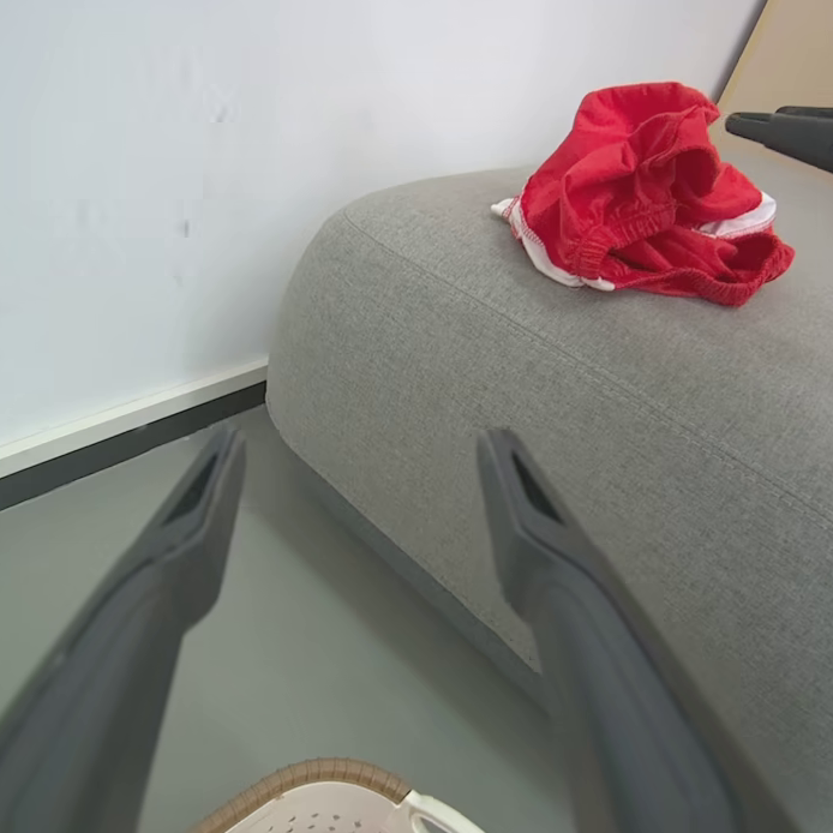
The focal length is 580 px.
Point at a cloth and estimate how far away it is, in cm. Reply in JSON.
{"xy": [636, 216], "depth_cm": 37.4}
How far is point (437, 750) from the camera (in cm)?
47.0
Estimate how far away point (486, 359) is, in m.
0.386
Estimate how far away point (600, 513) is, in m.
0.354
